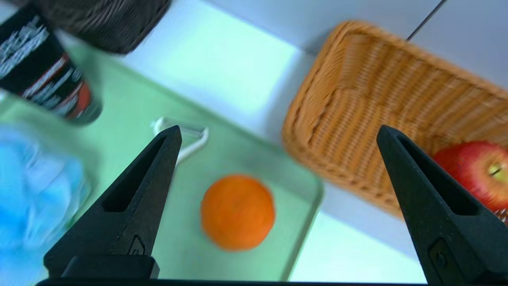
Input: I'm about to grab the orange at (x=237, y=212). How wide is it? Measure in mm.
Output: 68 mm
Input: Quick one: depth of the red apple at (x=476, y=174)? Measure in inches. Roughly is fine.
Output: 10 in
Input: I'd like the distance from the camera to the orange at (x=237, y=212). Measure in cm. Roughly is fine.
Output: 22 cm
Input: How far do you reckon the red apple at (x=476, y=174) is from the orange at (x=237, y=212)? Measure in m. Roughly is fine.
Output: 0.24 m
